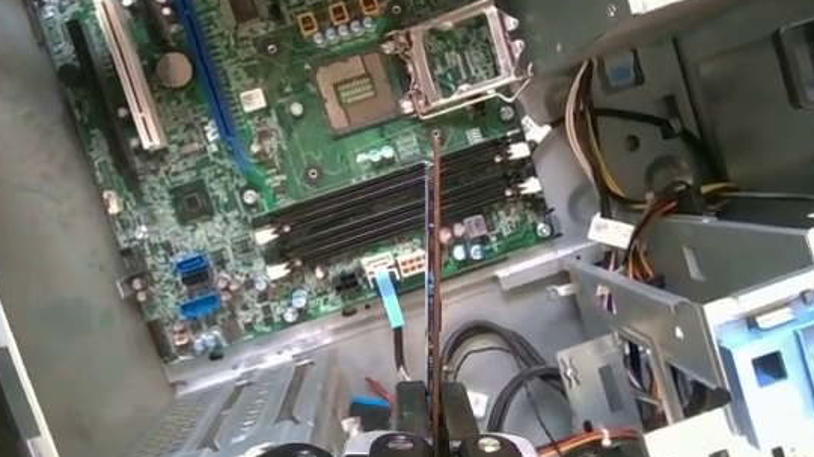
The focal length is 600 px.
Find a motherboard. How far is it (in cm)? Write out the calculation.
Position in the image: (260, 71)
Endpoints: (87, 155), (501, 15)
Apparent size = sqrt((501 - 87)^2 + (155 - 15)^2) = 437 px
Actual size ≈ 24.7 cm
Depth = focal length * actual size / apparent size = 600 * 24.7 / 437 = 33.9 cm
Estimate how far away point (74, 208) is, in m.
0.31
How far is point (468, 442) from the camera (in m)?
0.12
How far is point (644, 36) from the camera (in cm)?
30.2
